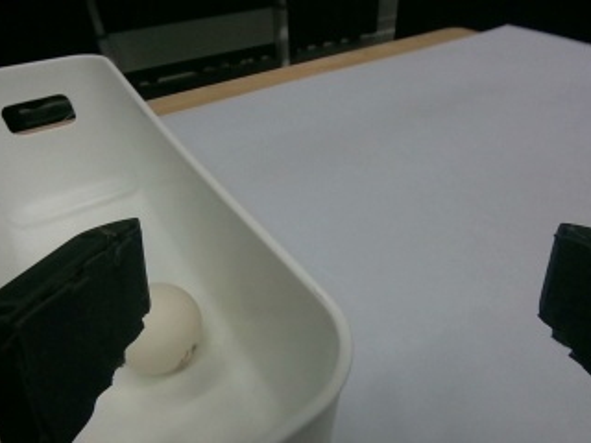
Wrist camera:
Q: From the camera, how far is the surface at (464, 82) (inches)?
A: 18.2 in
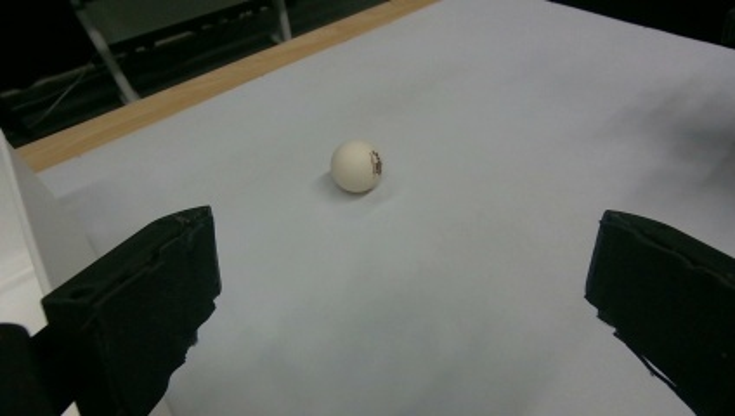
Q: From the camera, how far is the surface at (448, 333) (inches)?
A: 8.7 in
